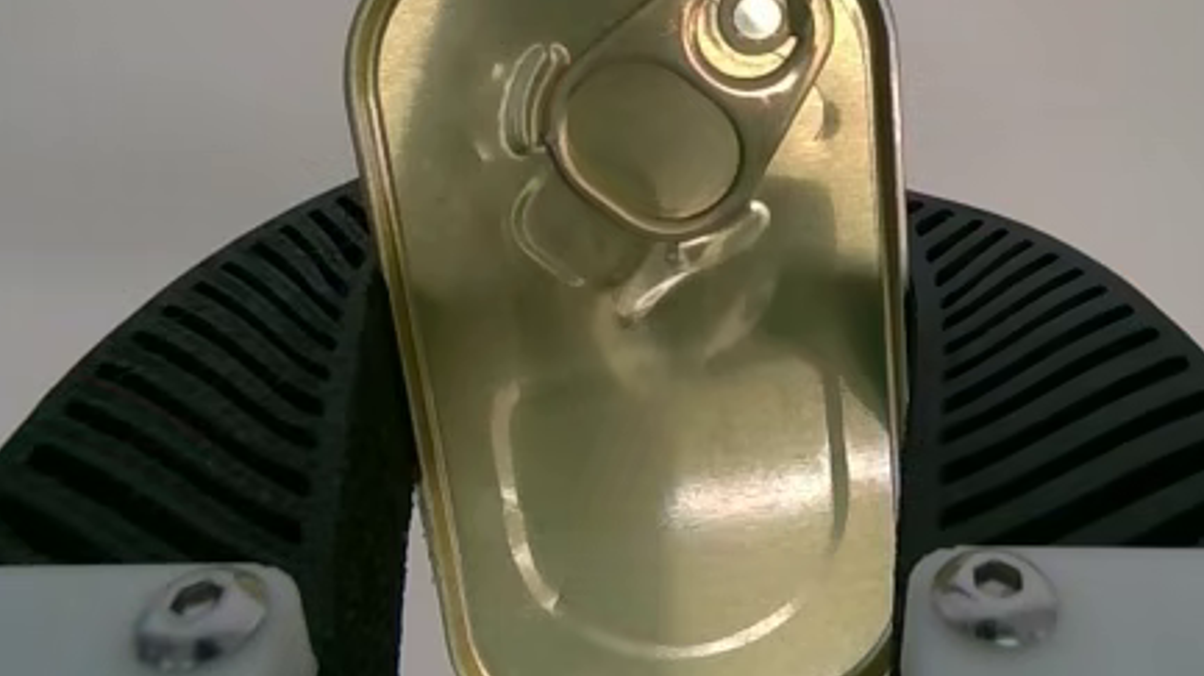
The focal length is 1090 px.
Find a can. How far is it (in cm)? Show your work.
Position in the image: (624, 112)
Edges: (398, 340), (900, 300)
Size in the image = √((900 - 398)² + (340 - 300)²) = 504 px
True size ≈ 5.1 cm
Distance from the camera = focal length · true size / size in the image = 1090 · 5.1 / 504 = 11.0 cm
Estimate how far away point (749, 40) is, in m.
0.109
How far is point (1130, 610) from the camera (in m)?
0.066
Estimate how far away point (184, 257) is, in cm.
27.9
